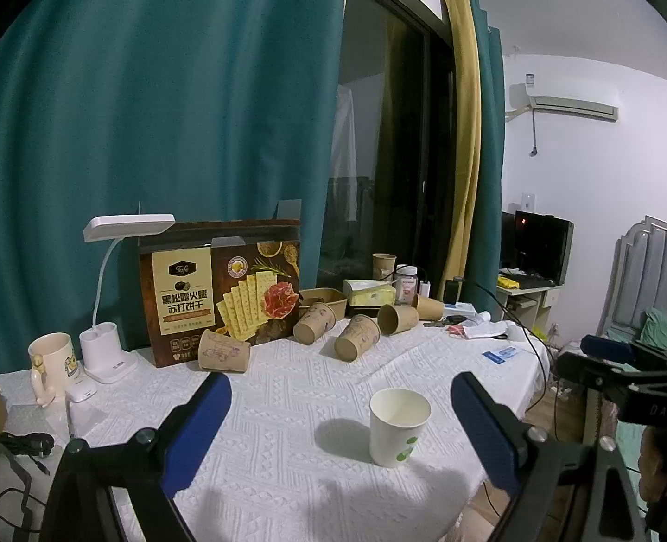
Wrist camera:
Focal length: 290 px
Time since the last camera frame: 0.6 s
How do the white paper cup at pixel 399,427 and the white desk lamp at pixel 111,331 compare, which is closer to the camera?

The white paper cup.

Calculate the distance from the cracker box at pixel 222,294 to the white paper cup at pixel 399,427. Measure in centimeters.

About 39.6 cm.

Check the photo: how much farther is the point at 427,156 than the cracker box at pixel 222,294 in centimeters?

About 77.5 cm.

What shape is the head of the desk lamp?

The lamp head is a flat, elongated bar with rounded edges.

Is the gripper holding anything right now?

No, the gripper's jaws are open and not holding anything.

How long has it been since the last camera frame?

It has been 0.6 s since the last camera frame.

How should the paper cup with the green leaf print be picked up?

Grip it gently around its sides and keep it upright so the thin paper doesn't crush.

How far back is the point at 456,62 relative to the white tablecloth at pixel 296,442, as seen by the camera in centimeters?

About 70.3 cm.

